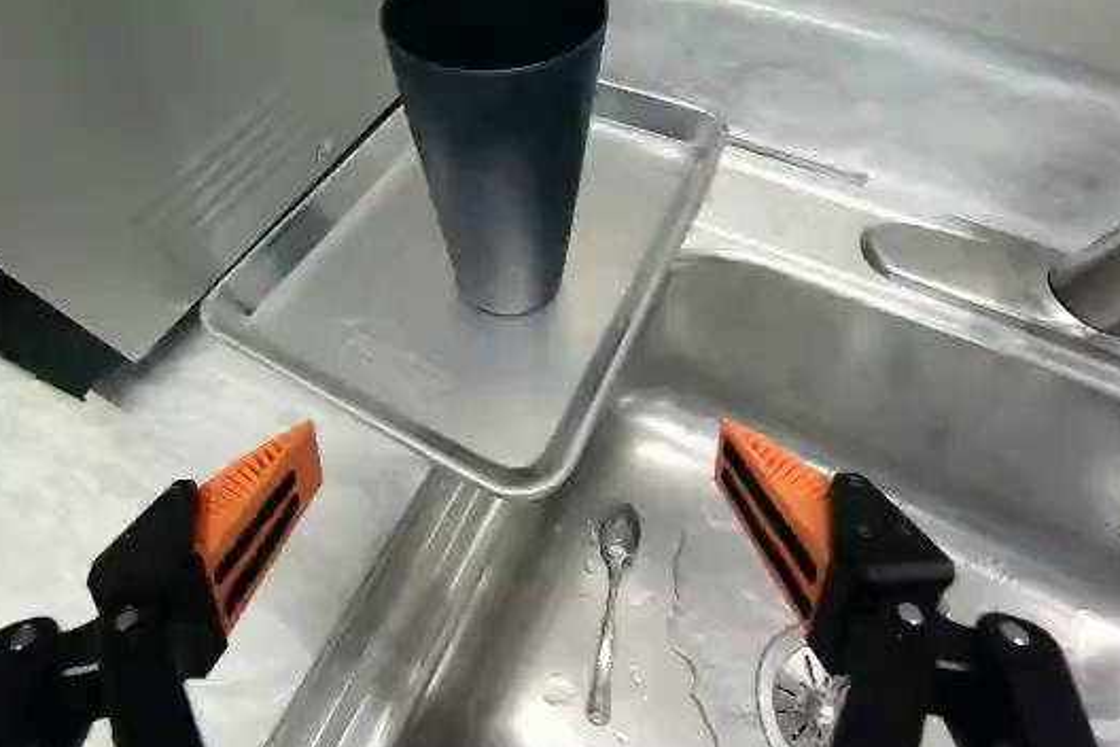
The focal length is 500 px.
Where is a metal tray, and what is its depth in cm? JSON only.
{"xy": [346, 302], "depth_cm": 31.5}
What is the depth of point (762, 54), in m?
0.357
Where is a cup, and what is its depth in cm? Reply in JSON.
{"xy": [497, 32], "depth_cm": 23.6}
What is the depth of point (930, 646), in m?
0.096
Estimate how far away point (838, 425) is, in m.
0.403
